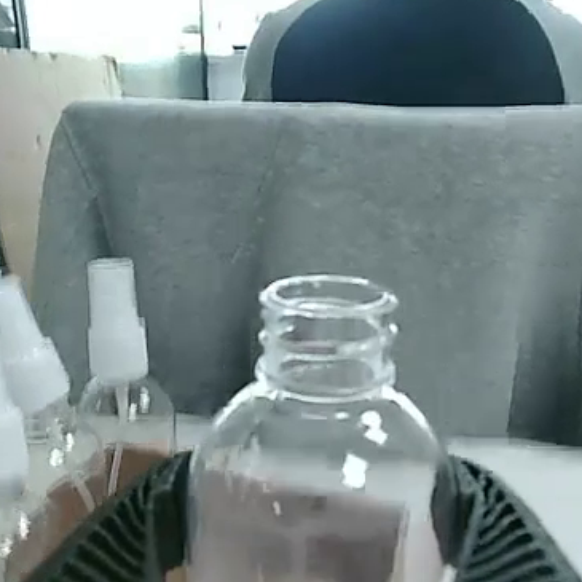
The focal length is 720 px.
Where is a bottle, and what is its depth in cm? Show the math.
Position in the image: (318, 558)
Edge pixels: (188, 513), (429, 513)
Span in pixels = 429 - 188 = 241 px
Physical span ≈ 4.0 cm
Depth = focal length * physical span / span in pixels = 720 * 4.0 / 241 = 12.0 cm
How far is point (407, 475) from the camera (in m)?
0.112
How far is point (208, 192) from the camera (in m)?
0.467
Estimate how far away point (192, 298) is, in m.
0.508
